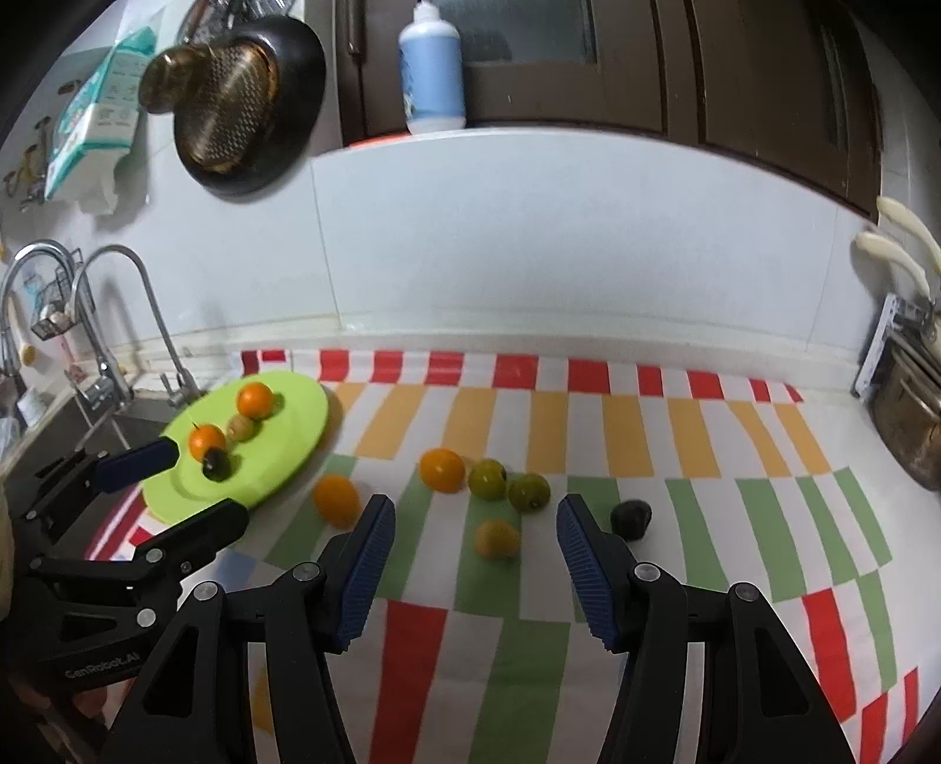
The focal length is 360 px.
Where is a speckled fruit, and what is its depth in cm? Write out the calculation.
Location: (530, 494)
Endpoints: (509, 497), (549, 487)
Apparent span = sqrt((549 - 509)^2 + (497 - 487)^2) = 41 px
True span: about 2.8 cm
Depth = focal length * true span / apparent span = 360 * 2.8 / 41 = 24.6 cm
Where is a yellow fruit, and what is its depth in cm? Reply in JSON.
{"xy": [334, 497], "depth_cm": 22.7}
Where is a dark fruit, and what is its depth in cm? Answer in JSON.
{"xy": [217, 468], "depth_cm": 25.3}
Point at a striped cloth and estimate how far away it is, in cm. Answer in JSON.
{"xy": [475, 659], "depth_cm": 16.0}
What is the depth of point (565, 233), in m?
0.310
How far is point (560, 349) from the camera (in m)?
0.367
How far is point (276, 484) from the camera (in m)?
0.243
